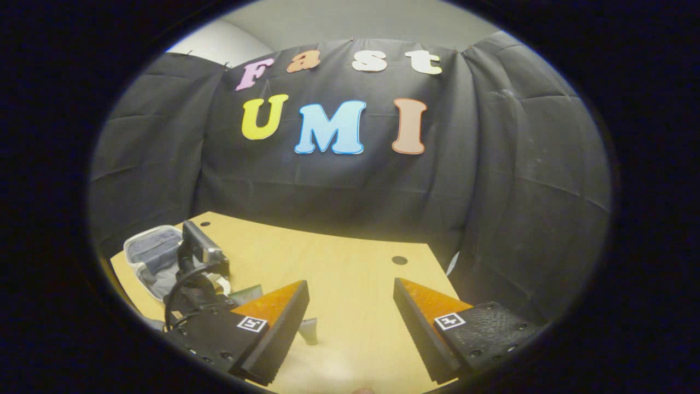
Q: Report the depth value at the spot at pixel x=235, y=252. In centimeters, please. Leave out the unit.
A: 47.9
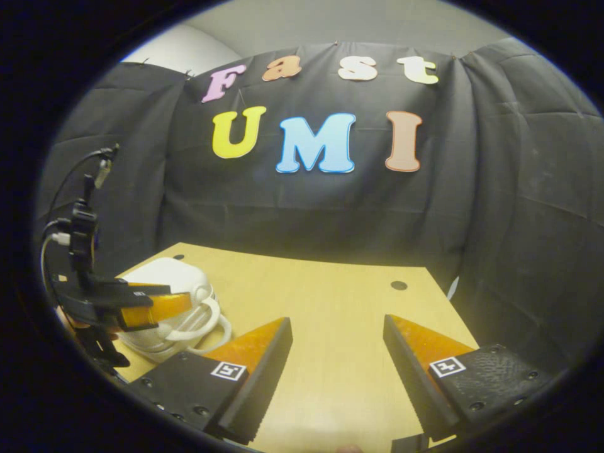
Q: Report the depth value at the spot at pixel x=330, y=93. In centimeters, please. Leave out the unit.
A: 70.9
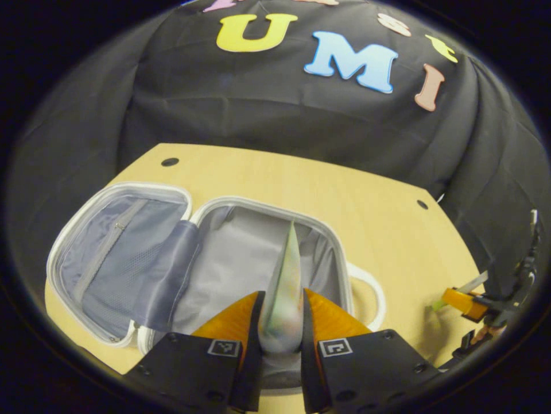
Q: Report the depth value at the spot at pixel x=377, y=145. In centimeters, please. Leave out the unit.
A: 79.6
